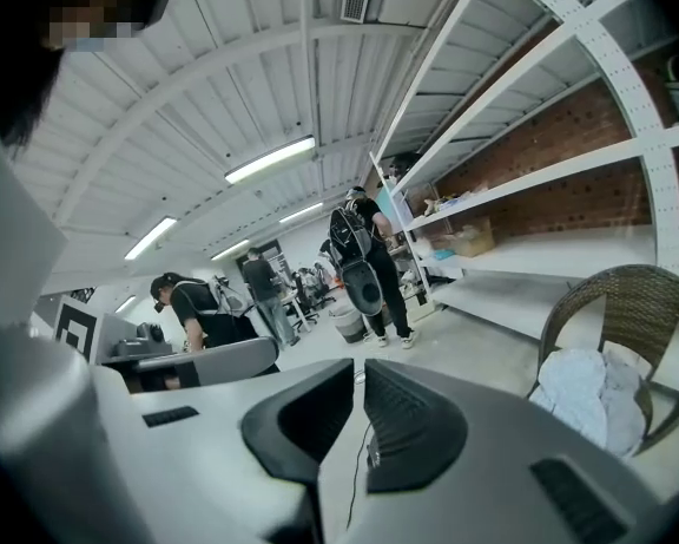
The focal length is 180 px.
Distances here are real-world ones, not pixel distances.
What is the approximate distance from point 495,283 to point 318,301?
13.880 feet

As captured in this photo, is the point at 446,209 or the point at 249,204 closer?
the point at 446,209

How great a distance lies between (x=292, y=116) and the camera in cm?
185.7

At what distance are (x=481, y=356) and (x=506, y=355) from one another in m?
0.173

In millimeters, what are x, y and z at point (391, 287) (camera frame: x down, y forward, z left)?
(135, 1512, -459)

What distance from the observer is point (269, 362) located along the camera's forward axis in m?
0.131

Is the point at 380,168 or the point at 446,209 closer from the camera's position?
the point at 446,209

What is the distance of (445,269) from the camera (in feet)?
7.972

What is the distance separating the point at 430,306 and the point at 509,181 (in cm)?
152.1

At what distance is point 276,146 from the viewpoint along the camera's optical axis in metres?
2.318

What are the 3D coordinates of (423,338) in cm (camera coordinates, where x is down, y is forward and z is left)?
(63.7, 152.9, -79.8)

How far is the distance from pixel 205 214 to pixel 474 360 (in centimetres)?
415.3

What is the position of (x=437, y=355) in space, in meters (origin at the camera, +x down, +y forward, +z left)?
(0.671, 1.207, -0.771)

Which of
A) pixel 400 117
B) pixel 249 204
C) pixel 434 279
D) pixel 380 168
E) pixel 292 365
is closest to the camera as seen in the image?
pixel 400 117

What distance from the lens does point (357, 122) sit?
2410 mm

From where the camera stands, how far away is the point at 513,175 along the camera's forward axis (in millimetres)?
925

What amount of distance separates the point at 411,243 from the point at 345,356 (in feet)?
4.869

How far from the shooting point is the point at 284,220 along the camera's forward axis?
466.0 cm

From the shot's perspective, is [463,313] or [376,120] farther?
[376,120]

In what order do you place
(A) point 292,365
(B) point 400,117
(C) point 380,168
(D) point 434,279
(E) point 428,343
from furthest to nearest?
(D) point 434,279 > (A) point 292,365 > (C) point 380,168 > (E) point 428,343 > (B) point 400,117

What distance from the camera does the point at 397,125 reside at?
3.952 feet

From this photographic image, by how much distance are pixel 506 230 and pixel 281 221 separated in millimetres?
4768

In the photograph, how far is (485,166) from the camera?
1152 mm
